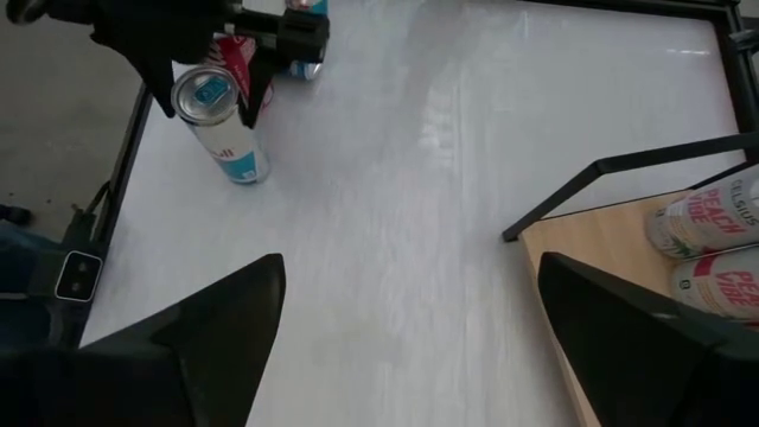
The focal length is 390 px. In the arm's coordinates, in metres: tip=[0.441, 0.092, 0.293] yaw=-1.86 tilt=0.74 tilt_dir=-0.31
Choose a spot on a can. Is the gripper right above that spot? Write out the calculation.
Can: at (707, 224)
Where the gripper would land: (382, 341)
Gap right in the image ≈ 0.265 m
Gap up in the image ≈ 0.086 m
Image right, in the arm's axes = (cos(yaw), sin(yaw)) = (cos(-1.86), sin(-1.86)) = (-0.285, -0.958)
Image up, in the arm's axes = (-sin(yaw), cos(yaw)) = (0.958, -0.285)
Move = gap right × image right + gap up × image up = 0.265 × (-0.285, -0.958) + 0.086 × (0.958, -0.285) = (0.007, -0.278) m
Goal = tip + move = (0.441, 0.092) + (0.007, -0.278) = (0.448, -0.186) m
Length of the move = √(0.007² + (-0.278)²) = 0.278 m
Lined up (within 0.02 m)? 0.278 ≥ 0.02, so no
